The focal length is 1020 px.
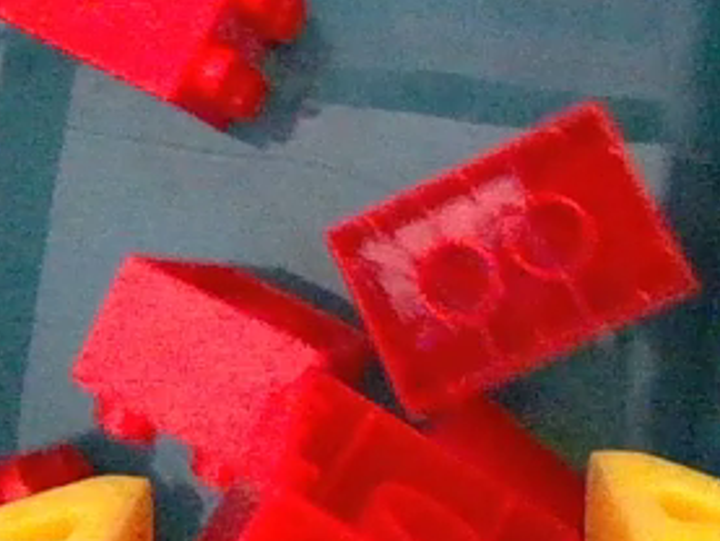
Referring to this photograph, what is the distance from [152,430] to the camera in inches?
5.79

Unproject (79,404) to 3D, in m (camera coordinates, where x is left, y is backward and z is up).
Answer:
(0.052, -0.191, -0.024)

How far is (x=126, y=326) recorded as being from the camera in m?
0.142

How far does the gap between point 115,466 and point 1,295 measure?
39 millimetres

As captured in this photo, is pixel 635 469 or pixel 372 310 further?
pixel 372 310

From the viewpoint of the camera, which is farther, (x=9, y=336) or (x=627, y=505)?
(x=9, y=336)

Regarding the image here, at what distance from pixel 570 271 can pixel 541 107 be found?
3.7cm

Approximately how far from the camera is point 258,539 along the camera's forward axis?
0.075 meters

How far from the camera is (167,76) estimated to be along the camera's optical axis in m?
0.159

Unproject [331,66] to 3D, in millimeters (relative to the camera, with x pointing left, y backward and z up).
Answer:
(5, -187, 38)

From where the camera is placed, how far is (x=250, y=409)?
139 millimetres

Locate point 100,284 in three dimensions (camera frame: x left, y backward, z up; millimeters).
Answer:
(48, -191, -2)

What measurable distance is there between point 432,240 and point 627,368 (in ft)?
0.139

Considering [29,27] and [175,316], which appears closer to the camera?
[175,316]

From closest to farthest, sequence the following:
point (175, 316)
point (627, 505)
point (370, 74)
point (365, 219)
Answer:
point (627, 505) < point (175, 316) < point (365, 219) < point (370, 74)

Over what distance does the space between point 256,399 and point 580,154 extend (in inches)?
2.46

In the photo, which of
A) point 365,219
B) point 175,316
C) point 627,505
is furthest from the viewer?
point 365,219

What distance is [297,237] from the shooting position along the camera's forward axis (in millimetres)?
187

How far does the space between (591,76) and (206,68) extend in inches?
2.68

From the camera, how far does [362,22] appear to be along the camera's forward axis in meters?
0.186

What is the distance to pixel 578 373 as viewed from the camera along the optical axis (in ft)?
0.583

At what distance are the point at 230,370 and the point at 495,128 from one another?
0.232 ft

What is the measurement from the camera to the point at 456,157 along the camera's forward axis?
0.183 m
